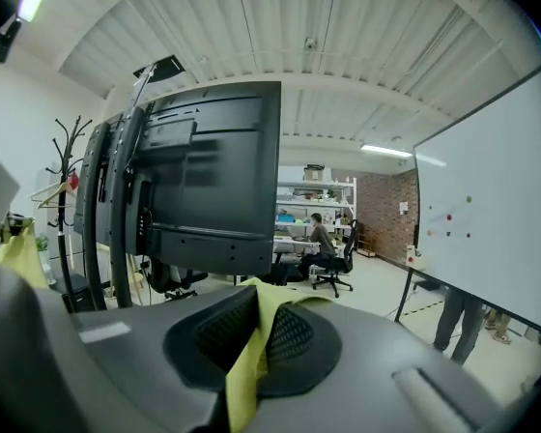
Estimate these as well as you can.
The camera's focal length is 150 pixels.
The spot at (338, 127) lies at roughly 2.4 metres from the camera.
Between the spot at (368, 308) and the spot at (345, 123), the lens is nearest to the spot at (368, 308).
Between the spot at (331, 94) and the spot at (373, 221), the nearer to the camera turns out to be the spot at (331, 94).
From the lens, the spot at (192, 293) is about 1.6 metres away.
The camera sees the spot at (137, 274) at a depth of 1.4 metres.
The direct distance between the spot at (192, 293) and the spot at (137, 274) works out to 0.8 metres.
